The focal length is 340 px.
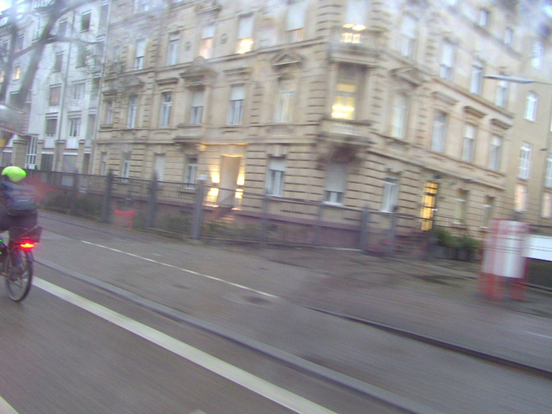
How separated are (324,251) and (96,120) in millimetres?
21854

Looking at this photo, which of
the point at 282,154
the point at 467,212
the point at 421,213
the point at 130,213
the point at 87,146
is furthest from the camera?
the point at 87,146

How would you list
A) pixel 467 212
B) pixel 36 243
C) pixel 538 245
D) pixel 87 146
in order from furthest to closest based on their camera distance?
pixel 87 146
pixel 467 212
pixel 538 245
pixel 36 243

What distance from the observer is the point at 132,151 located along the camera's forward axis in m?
23.6

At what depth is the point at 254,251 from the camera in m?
11.4

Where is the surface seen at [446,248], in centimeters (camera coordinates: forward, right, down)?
(1666, 852, 199)

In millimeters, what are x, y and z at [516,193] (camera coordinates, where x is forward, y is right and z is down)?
(22978, 16592, -891)

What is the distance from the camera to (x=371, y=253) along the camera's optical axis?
49.5 ft

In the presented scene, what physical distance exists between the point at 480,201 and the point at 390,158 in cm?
852

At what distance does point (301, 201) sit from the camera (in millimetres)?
13913

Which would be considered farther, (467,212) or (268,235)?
(467,212)

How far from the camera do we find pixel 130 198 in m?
14.0

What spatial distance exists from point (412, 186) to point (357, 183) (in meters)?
3.62

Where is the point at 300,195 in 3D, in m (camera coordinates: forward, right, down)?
(16.15, 1.19, -0.54)

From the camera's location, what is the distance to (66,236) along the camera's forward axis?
411 inches

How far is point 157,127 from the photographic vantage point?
22.6 m

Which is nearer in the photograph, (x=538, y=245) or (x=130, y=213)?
(x=538, y=245)

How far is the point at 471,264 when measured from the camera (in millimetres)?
15660

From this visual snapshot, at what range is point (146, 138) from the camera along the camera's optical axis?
22888 millimetres

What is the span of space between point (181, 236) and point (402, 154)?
11.5 meters

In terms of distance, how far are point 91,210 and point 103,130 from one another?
12523 mm

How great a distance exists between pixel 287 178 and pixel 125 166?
13880mm

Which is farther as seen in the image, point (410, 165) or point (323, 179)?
point (410, 165)
